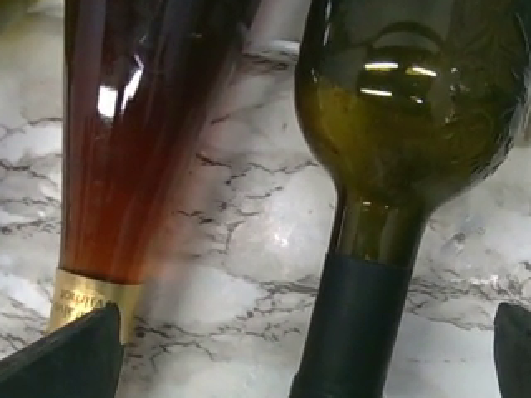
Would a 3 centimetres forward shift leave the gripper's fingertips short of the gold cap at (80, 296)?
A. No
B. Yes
B
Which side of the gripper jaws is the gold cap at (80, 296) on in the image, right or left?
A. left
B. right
A
